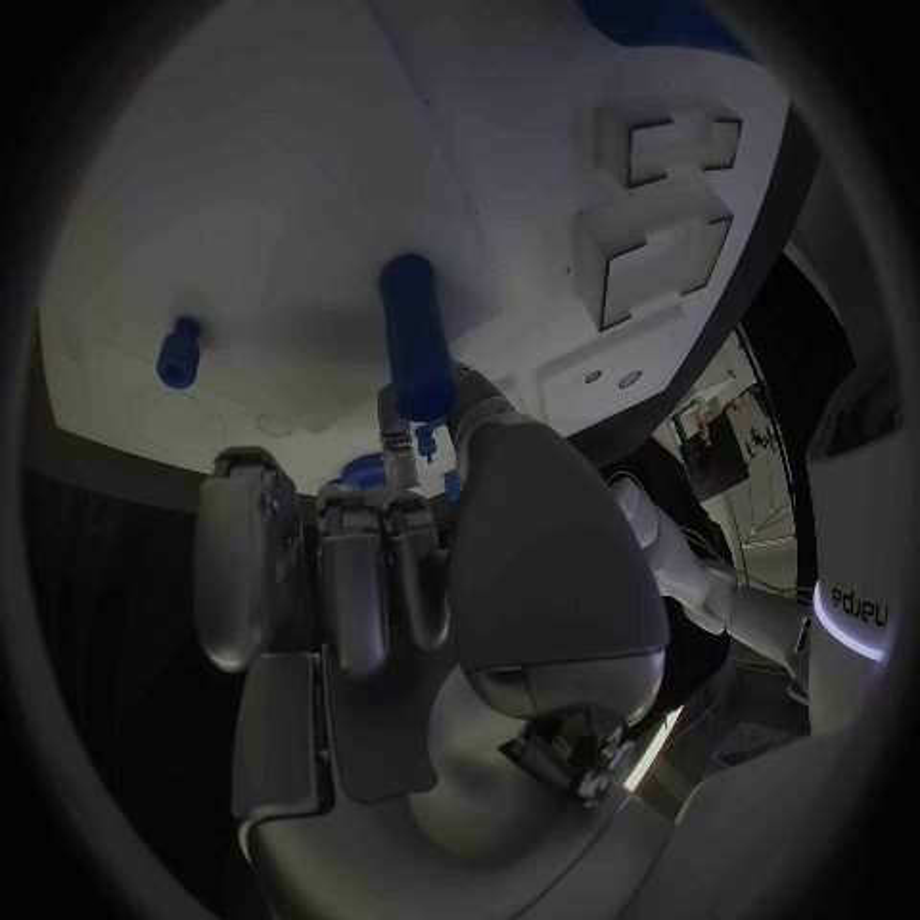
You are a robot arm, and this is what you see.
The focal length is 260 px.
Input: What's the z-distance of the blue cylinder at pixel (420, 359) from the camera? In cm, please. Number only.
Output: 5.8
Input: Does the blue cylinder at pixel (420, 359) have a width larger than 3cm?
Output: No
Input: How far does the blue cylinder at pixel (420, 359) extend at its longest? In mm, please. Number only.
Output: 41
